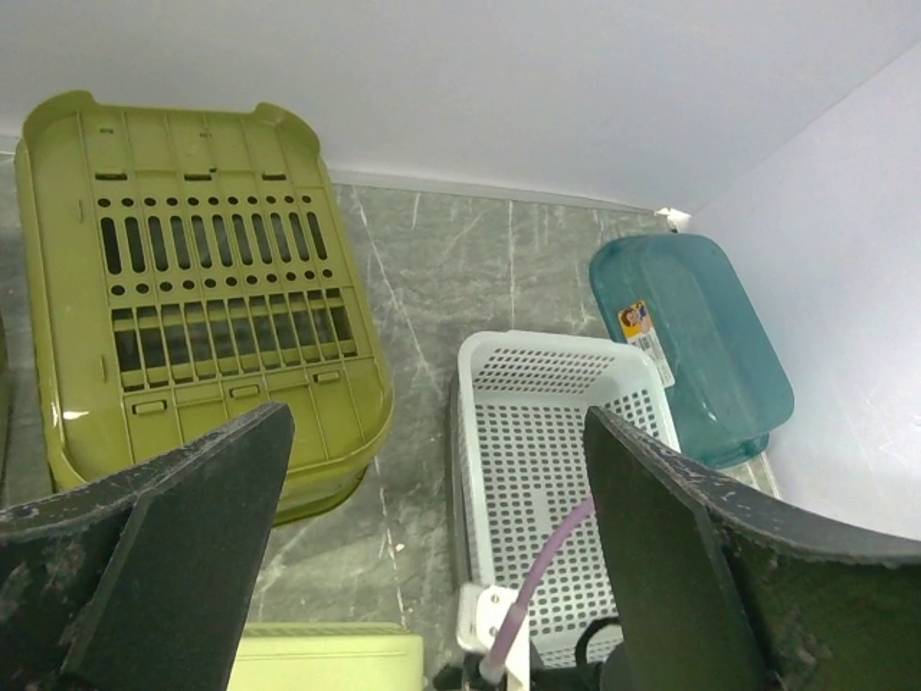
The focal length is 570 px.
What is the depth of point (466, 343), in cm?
58.1
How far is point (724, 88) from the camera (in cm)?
73.4
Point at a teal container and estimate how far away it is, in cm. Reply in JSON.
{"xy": [669, 291], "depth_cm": 78.5}
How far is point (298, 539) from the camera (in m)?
0.535
